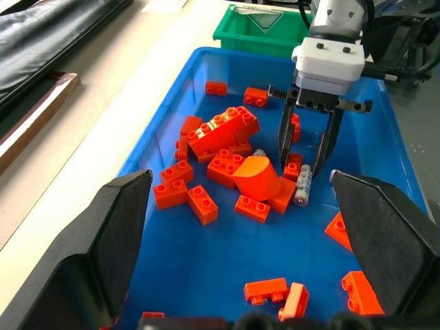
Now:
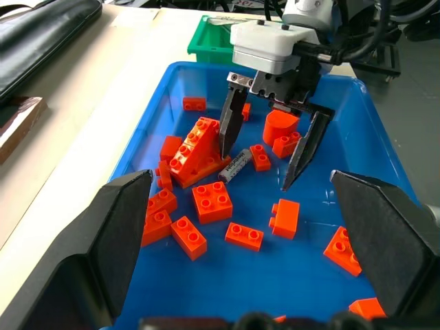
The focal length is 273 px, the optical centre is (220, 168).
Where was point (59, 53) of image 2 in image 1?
[93, 35]
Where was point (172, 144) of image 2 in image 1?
[193, 123]
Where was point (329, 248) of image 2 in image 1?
[330, 226]
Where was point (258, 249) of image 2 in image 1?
[263, 220]
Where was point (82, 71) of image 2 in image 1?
[114, 52]
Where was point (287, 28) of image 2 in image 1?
moved
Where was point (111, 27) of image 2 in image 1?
[142, 13]
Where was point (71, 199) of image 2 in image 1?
[98, 164]
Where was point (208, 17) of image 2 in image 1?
[235, 6]
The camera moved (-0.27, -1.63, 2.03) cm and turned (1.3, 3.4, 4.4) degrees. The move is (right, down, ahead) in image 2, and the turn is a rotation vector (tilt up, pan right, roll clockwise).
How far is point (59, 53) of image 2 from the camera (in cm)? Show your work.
In image 1: (93, 35)
Lens distortion: small
Corrected for the turn = (93, 35) rotated by (-1.3, -3.4, -4.4) degrees = (64, 50)
Shift in x = 64 - 59 = 5 px, too small to triangulate
Estimated depth: about 41.9 cm
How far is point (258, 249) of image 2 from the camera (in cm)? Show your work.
In image 1: (263, 220)
Lens distortion: small
Corrected for the turn = (263, 220) rotated by (-1.3, -3.4, -4.4) degrees = (251, 223)
Shift in y = 223 - 249 = -26 px
Pixels from centre = 223 - 168 = 55 px
Depth = (focal length * move down - pixels from centre * move ahead) / shift = (273 * (-1.63) - 55 * 2.03) / (-26) = (-444.99 - 111.65) / (-26) = -556.64 / (-26) = 21.4 cm
